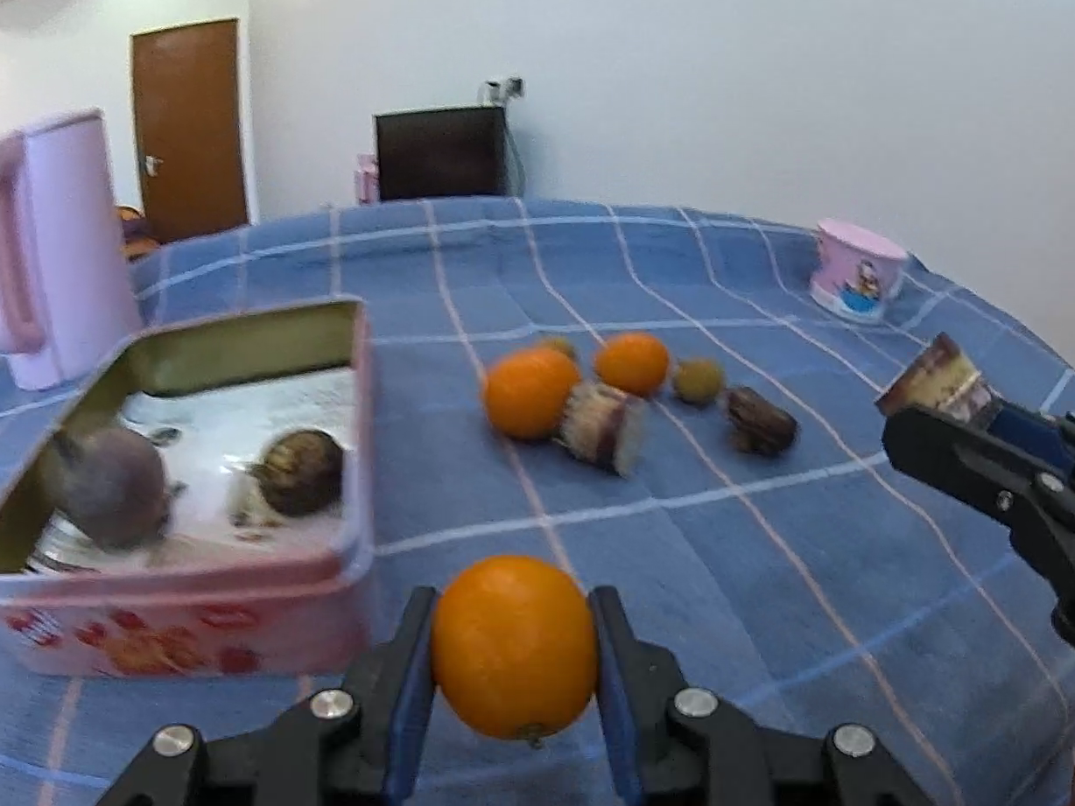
To push the dark wrinkled fruit at (298, 474) off the farther of the photo's left and right edges, which side of it do I poke, left or right?
Answer: Left.
If the dark wrinkled fruit at (298, 474) and the large orange at (511, 625) swapped places, would the dark wrinkled fruit at (298, 474) end up farther left in the picture?
Answer: No.
